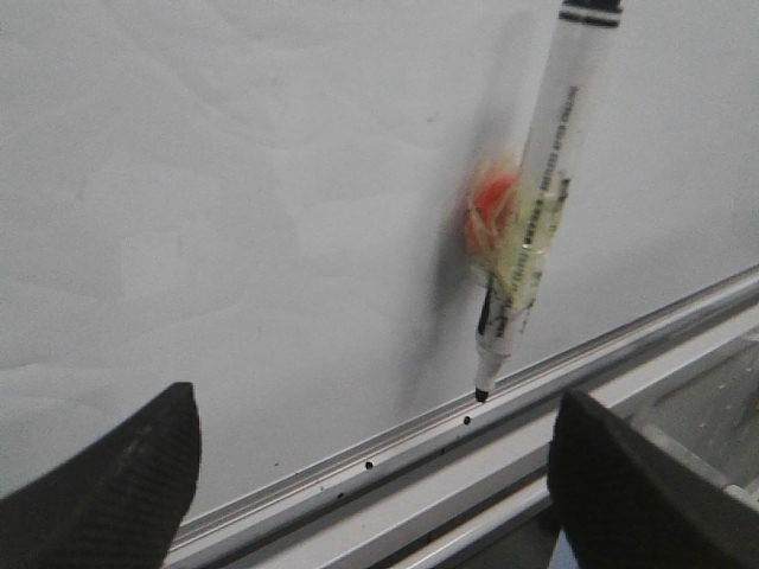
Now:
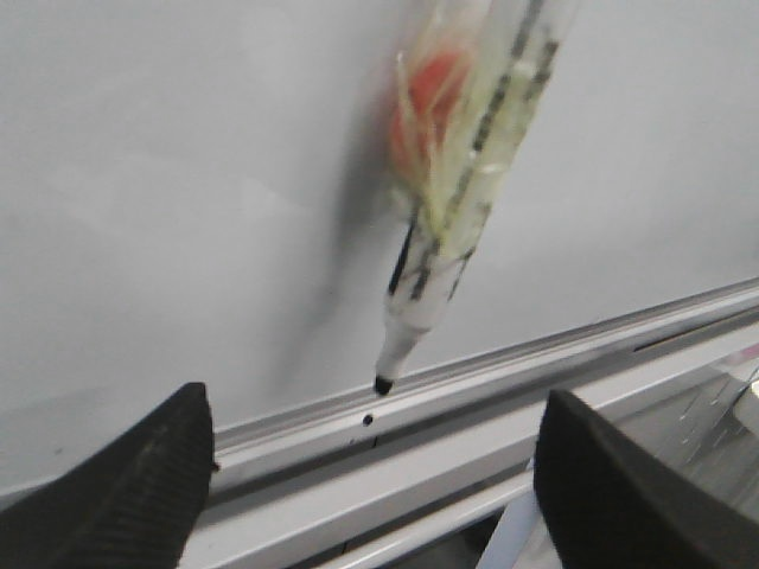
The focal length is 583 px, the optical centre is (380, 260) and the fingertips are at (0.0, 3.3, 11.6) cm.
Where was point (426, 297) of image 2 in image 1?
[507, 334]
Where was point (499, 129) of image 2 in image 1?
[540, 229]
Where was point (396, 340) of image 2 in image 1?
[489, 365]
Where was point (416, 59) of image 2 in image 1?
[479, 191]
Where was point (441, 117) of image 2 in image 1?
[501, 225]
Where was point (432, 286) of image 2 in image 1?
[509, 327]
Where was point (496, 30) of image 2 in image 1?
[529, 176]
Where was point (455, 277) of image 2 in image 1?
[524, 319]
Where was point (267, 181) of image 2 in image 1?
[385, 277]
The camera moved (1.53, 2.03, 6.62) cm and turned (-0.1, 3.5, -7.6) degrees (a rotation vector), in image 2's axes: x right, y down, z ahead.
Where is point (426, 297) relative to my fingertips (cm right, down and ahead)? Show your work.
Match in image 1: (507, 334)
Lens distortion: small
Without the rotation = (507, 334) rotated by (0.1, -3.5, 7.6) degrees = (460, 346)
Shift in y = 346 - 297 = 49 px
Pixels from centre = 346 - 260 = 86 px
Depth = (focal length * move down - pixels from centre * move ahead) / shift = (583 * 2.03 - 86 * 6.62) / 49 = (1183.49 - 569.32) / 49 = 614.17 / 49 = 12.5 cm
Right of the camera = (x - centre x) * depth / focal length = (426 - 380) * 12.5 / 583 = 1.0 cm
Down from the camera = (y - centre y) * depth / focal length = (297 - 260) * 12.5 / 583 = 0.8 cm
From the fingertips = (right, down, depth) - fingertips = (1.0, 0.8, 12.5) - (0.0, 3.3, 11.6) = (1.0, -2.5, 0.9) cm
Would closing now pinch that exact spot? no
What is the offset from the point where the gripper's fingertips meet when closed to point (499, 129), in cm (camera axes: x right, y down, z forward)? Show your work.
Match in image 1: (540, 229)
Lens distortion: small
Without the rotation = (540, 229) rotated by (0.1, -3.5, 7.6) degrees = (505, 247)
Shift in y = 247 - 129 = 118 px
Pixels from centre = 247 - 260 = -13 px
Depth = (focal length * move down - pixels from centre * move ahead) / shift = (583 * 2.03 - (-13) * 6.62) / 118 = (1183.49 - (-86.06)) / 118 = 1269.55 / 118 = 10.8 cm
Right of the camera = (x - centre x) * depth / focal length = (499 - 380) * 10.8 / 583 = 2.2 cm
Down from the camera = (y - centre y) * depth / focal length = (129 - 260) * 10.8 / 583 = -2.4 cm
From the fingertips = (right, down, depth) - fingertips = (2.2, -2.4, 10.8) - (0.0, 3.3, 11.6) = (2.2, -5.7, -0.8) cm
Would closing now pinch that exact spot? no
